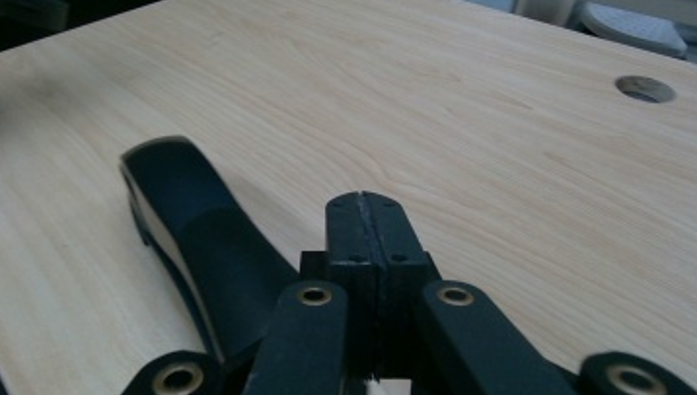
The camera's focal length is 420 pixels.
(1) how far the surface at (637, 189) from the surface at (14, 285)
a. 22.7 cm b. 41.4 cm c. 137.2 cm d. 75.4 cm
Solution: b
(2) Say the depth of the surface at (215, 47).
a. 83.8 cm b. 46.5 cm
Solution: b
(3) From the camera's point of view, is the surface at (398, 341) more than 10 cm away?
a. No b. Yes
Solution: a
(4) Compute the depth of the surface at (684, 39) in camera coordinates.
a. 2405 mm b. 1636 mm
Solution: b
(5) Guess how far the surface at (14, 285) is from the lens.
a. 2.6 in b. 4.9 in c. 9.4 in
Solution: c
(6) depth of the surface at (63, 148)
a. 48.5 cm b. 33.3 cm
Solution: b
